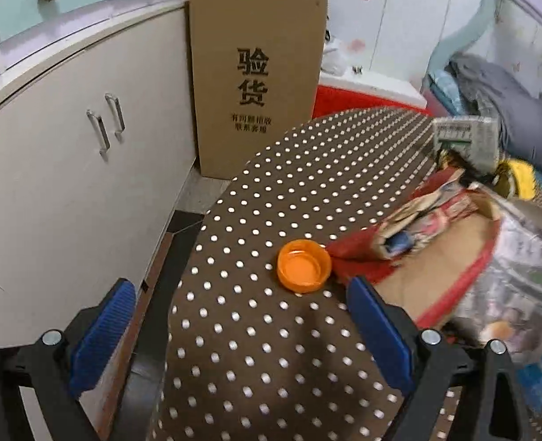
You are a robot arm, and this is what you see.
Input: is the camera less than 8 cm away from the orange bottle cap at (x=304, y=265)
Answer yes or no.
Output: no
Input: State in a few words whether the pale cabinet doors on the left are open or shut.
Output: Shut
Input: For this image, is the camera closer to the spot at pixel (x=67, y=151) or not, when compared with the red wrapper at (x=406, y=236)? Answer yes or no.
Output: no
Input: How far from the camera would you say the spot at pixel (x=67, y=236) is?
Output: 40.7 cm
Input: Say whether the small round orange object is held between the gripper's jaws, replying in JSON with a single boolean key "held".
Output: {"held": false}
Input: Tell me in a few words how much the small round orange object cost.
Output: Can't tell from the photo
